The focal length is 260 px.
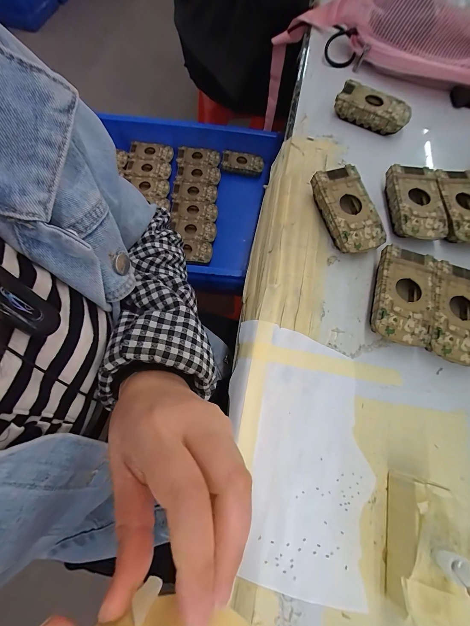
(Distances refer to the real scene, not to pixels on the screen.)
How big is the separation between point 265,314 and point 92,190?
6.58 inches

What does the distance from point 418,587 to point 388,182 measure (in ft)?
1.17

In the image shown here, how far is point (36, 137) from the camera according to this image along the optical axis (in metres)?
0.14

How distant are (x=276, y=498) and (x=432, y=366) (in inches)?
7.17

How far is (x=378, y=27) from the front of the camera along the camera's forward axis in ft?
1.21

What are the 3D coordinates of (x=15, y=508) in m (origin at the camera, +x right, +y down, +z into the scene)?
(-0.130, 0.116, 0.156)

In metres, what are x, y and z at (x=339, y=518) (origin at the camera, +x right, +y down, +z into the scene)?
(0.079, 0.154, 0.198)

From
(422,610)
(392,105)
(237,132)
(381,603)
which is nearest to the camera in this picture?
(422,610)

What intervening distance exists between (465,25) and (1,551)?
2.480ft

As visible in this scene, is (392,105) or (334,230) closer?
(334,230)

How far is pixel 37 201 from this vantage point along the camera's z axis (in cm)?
14.5

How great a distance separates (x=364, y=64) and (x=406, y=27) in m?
0.06

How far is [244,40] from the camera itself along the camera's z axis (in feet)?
2.12

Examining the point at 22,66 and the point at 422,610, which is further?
the point at 422,610

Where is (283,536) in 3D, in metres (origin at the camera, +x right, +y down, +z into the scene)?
(0.035, 0.163, 0.192)

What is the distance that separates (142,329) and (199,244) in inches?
14.71

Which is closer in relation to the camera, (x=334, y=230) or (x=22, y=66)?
(x=22, y=66)

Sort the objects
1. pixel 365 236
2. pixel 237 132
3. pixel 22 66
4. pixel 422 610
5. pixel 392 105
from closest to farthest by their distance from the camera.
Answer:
pixel 22 66, pixel 422 610, pixel 365 236, pixel 392 105, pixel 237 132

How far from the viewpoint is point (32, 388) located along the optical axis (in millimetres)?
158

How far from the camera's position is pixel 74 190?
0.540ft

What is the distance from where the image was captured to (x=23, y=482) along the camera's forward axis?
6.25 inches

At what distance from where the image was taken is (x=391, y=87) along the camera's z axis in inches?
16.14

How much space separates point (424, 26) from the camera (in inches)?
14.55
